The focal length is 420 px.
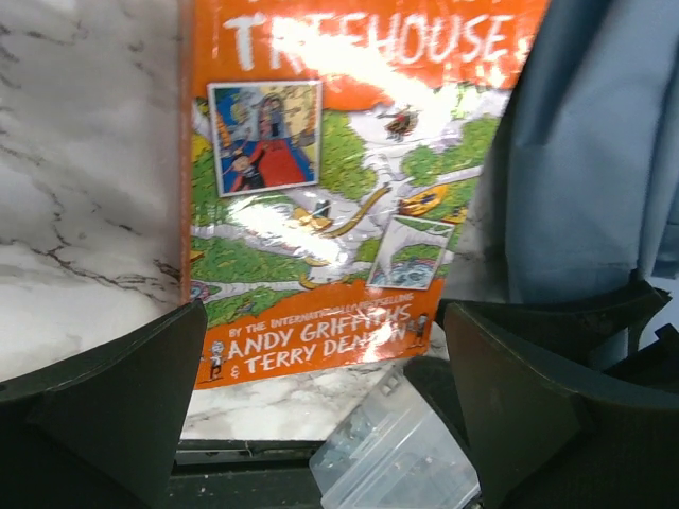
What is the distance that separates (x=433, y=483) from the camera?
0.388 metres

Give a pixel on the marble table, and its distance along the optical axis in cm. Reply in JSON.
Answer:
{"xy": [85, 159], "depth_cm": 14.2}

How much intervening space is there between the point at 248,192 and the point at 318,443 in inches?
8.89

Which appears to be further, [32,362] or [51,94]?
[32,362]

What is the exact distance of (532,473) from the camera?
82mm

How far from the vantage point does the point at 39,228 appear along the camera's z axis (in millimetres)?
146

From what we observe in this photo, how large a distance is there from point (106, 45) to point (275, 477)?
286 mm

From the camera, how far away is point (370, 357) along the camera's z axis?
227mm

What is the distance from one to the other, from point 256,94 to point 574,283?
0.207 metres

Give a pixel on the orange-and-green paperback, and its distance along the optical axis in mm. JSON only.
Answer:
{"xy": [318, 212], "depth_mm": 169}

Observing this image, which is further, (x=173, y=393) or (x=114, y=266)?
(x=114, y=266)

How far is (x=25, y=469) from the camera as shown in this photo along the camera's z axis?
0.065 m

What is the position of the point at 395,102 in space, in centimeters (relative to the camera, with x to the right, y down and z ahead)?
(2.0, -6.0, 15.9)

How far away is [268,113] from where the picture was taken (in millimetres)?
140

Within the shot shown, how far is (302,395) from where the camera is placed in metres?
0.268

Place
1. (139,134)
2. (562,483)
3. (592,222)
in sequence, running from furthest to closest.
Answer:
(592,222) → (139,134) → (562,483)

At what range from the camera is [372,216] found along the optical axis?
18.3 cm

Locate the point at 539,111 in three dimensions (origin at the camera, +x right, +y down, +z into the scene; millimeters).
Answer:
(91, -68, 190)

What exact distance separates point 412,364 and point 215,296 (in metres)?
0.093
